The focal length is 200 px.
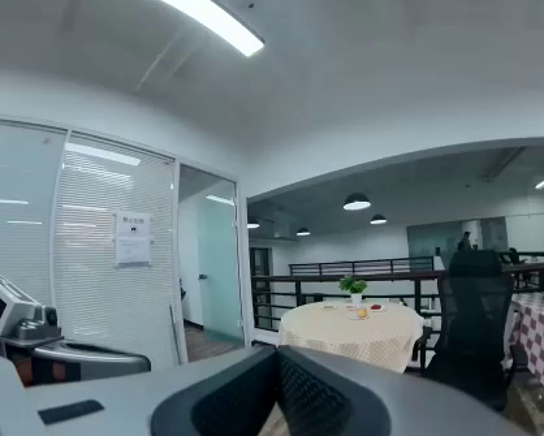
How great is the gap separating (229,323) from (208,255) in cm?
111.9

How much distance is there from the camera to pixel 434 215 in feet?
16.68

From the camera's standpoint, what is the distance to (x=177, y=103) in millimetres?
2310

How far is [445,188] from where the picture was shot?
496.2 centimetres

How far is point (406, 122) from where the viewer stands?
69.70 inches

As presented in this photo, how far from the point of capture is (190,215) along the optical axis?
137.65 inches

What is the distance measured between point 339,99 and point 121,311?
329.7 centimetres

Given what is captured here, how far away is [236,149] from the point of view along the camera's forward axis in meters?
3.00

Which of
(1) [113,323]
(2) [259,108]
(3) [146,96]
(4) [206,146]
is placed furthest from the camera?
(2) [259,108]

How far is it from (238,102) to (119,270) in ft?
9.59

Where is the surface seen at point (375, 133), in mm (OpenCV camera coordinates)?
(1113, -957, 1971)

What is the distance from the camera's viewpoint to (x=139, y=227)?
1.67 metres

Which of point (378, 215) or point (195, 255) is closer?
point (195, 255)

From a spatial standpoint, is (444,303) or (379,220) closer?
(444,303)

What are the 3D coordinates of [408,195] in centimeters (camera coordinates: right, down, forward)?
(437.2, -85.1, 565.1)

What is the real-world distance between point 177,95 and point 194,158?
0.92m

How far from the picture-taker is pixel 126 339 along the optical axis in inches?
50.40

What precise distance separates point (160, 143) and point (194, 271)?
2175mm

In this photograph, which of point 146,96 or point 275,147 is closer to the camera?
point 146,96

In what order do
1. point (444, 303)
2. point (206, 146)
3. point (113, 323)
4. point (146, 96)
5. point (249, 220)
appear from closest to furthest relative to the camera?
point (444, 303) → point (113, 323) → point (146, 96) → point (206, 146) → point (249, 220)

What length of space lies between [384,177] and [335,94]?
12.158ft

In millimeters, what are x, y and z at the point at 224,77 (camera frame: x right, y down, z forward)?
(-675, -2058, 2585)

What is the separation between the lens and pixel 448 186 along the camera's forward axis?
4.91 meters
